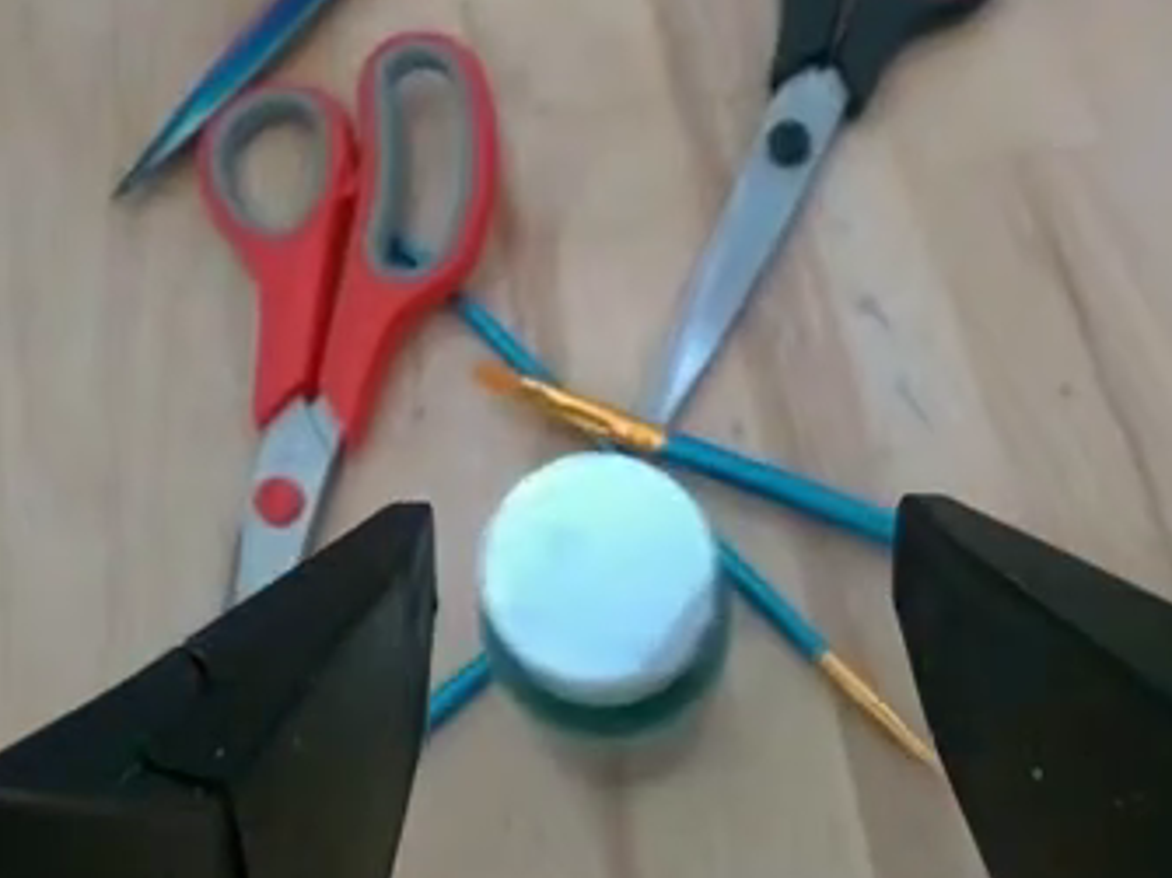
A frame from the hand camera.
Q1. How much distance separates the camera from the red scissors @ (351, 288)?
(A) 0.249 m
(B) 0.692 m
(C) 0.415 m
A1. A

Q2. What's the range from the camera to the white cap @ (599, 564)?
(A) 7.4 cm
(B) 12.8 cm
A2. B

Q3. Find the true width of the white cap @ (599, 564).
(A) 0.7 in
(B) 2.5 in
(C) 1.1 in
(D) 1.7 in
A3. C

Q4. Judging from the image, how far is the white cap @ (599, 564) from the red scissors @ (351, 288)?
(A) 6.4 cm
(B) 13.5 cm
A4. B

